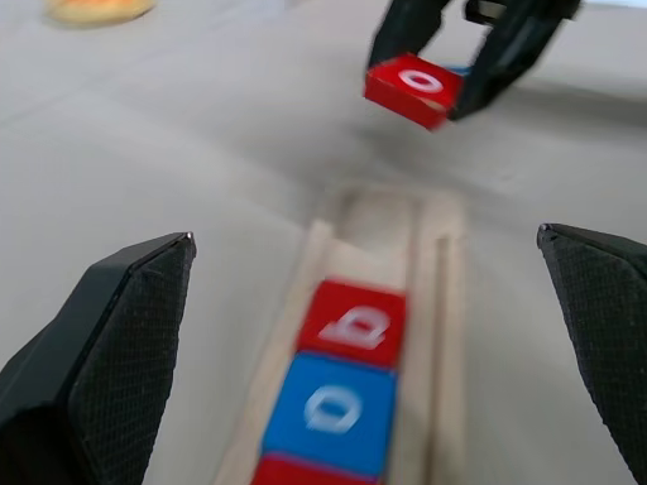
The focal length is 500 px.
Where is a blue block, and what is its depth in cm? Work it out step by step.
Pixel: (334, 408)
Edges: (277, 401), (390, 427)
Apparent span = sqrt((390 - 277)^2 + (427 - 401)^2) = 116 px
Actual span: about 3.1 cm
Distance = focal length * actual span / apparent span = 500 * 3.1 / 116 = 13.4 cm
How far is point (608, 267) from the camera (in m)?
0.078
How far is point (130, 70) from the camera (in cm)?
35.7
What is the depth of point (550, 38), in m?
0.181
